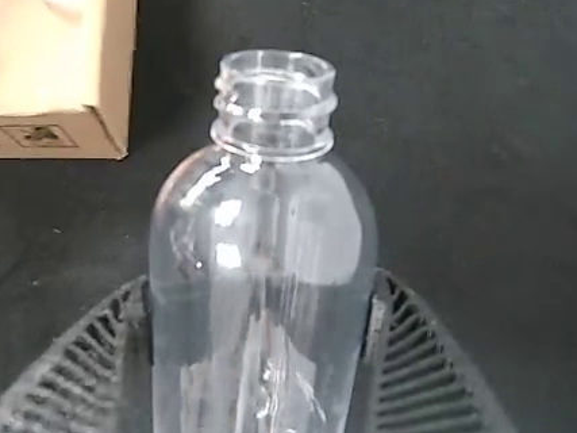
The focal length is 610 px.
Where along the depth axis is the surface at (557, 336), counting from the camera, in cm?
24.0 cm.
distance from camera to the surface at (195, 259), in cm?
11.4 cm.
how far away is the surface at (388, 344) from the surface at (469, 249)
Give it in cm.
14.7 cm.
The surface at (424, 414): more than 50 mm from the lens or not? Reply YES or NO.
YES.
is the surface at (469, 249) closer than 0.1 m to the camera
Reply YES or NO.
NO.
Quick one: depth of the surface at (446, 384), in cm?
9.8 cm.
